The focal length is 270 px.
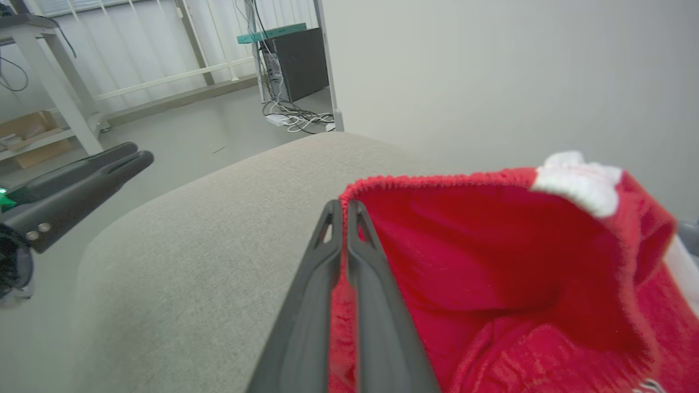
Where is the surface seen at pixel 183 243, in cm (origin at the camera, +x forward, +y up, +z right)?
(31.9, -5.7, -20.0)

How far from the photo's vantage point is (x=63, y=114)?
1.704 m

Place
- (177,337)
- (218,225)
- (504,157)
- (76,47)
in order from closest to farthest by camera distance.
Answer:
(177,337), (218,225), (504,157), (76,47)

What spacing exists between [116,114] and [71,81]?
402 mm

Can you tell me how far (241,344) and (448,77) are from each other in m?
0.654

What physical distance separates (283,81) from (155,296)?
192.5 centimetres

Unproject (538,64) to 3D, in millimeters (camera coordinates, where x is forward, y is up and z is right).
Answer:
(472, 239, 340)

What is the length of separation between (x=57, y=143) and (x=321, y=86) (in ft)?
6.670

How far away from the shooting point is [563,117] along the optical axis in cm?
47.7

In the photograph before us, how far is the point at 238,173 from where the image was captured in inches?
18.00

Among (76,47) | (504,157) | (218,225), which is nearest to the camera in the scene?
(218,225)

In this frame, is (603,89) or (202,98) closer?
(603,89)

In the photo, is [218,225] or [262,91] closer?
[218,225]

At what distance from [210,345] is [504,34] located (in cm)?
64.9

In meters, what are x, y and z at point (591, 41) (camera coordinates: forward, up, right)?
(0.399, 0.243, 0.378)

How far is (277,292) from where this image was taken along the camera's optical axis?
0.238 metres

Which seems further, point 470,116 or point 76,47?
point 76,47

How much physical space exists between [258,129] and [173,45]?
1.601 metres

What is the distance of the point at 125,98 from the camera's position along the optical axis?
244.3 centimetres

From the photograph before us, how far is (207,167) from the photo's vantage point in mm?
1399

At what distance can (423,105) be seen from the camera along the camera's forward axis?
71.7cm

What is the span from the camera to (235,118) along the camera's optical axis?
6.528ft

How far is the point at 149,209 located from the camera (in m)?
0.405
